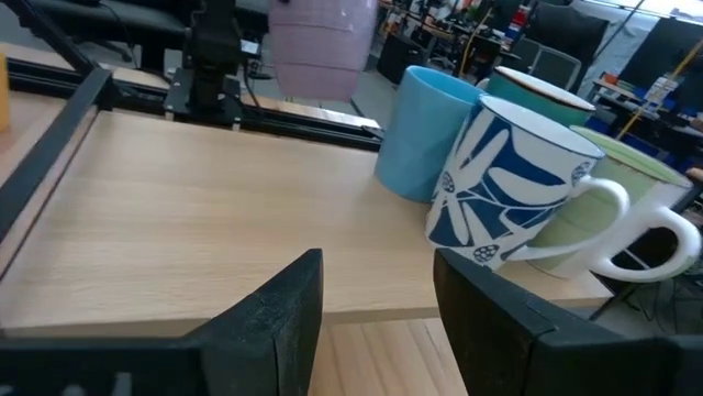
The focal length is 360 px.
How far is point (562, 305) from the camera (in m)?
0.274
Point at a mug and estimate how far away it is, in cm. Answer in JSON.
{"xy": [655, 185], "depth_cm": 22.6}
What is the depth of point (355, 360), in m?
0.335
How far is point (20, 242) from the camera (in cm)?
16.4
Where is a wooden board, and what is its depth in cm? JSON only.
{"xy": [191, 205], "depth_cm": 22.6}
